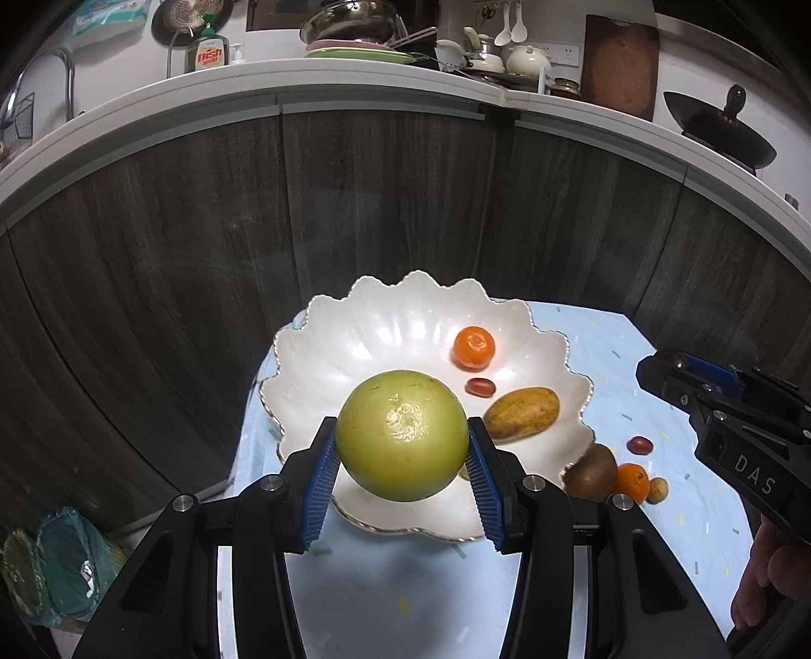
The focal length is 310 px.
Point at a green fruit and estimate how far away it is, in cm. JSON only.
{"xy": [403, 436], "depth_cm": 8.9}
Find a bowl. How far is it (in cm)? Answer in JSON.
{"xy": [325, 355], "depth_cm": 30.4}
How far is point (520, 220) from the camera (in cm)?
58.6
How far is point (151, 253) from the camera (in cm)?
28.3
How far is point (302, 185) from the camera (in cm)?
37.3
